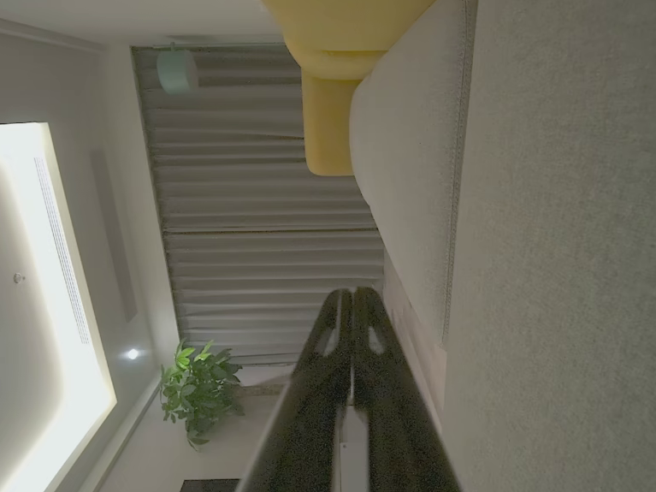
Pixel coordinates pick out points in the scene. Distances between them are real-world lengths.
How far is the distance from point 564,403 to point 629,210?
102 millimetres

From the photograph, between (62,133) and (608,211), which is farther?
(62,133)

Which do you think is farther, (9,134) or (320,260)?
(320,260)

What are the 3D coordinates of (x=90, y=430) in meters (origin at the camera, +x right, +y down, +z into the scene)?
(-1.851, 1.440, 3.263)

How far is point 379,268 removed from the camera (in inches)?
159.51

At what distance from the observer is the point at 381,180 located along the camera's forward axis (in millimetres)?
1076

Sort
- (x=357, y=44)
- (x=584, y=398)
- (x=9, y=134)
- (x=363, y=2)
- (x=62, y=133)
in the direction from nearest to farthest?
1. (x=584, y=398)
2. (x=363, y=2)
3. (x=357, y=44)
4. (x=9, y=134)
5. (x=62, y=133)

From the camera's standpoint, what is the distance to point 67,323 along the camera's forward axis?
3167 millimetres

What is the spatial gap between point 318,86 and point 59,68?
182.7 centimetres

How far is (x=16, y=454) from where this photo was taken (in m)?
2.631

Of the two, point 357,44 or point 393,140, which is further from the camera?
point 357,44

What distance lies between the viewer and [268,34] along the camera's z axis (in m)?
3.032

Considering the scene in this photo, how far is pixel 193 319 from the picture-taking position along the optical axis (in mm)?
4273

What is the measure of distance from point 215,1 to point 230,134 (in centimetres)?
164.8

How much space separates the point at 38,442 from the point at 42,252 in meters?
1.285

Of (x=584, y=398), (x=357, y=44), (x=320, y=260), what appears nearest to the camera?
(x=584, y=398)

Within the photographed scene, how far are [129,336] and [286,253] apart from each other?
1634 mm

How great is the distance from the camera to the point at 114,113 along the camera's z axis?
3.607 m

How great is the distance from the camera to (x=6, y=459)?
99.99 inches

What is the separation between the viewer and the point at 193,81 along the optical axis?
123.42 inches

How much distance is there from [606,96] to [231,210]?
12.761 feet

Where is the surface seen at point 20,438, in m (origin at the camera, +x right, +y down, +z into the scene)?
(-1.965, 1.228, 2.663)

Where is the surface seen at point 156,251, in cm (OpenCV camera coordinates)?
(-158.9, 6.0, 398.4)
